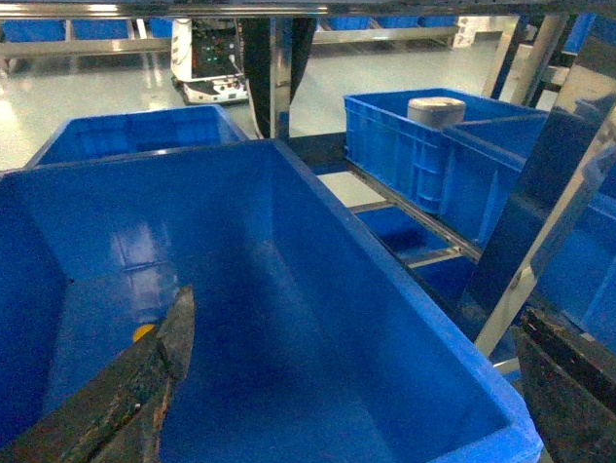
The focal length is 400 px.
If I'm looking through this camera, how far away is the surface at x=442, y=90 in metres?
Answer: I'd say 1.086 meters.
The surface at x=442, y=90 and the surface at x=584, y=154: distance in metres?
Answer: Looks like 0.925 meters.
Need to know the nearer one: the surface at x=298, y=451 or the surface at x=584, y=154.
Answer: The surface at x=584, y=154 is closer.
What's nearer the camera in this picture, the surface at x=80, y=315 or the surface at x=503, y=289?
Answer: Looks like the surface at x=503, y=289.
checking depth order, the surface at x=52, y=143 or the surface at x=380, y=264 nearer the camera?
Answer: Closer: the surface at x=380, y=264
